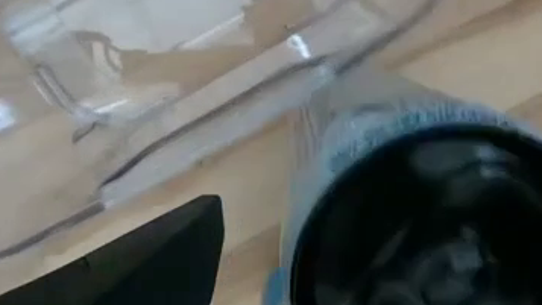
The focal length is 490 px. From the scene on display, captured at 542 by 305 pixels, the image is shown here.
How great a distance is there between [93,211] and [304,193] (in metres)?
0.190

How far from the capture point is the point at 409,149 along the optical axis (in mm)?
77

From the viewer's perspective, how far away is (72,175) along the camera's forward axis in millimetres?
247

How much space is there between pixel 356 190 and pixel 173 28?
0.169 metres

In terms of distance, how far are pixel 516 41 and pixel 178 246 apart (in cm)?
19.9

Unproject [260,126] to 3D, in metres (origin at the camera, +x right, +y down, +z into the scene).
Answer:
(-0.004, -0.012, 0.237)

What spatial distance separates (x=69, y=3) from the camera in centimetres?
22.5

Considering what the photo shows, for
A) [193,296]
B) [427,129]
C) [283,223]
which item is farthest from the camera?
[283,223]

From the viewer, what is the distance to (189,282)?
9.7 centimetres

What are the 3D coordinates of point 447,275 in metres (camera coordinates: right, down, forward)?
(0.031, 0.021, 0.083)

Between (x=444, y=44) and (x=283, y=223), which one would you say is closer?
(x=444, y=44)

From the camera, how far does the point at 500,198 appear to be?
79 millimetres

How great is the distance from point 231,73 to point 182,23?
3.0cm

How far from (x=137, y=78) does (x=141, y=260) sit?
165mm

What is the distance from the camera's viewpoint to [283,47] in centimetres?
22.6

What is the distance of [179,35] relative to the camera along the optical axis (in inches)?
8.91

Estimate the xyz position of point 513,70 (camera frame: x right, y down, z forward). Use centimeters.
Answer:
(11.8, -4.0, 22.4)

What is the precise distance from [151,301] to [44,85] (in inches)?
7.11

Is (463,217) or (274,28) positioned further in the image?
(274,28)

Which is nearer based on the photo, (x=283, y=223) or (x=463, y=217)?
(x=463, y=217)

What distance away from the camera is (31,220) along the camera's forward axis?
254mm

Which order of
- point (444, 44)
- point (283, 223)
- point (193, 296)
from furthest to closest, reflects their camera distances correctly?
point (283, 223) > point (444, 44) > point (193, 296)

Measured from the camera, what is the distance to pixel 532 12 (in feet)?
0.710
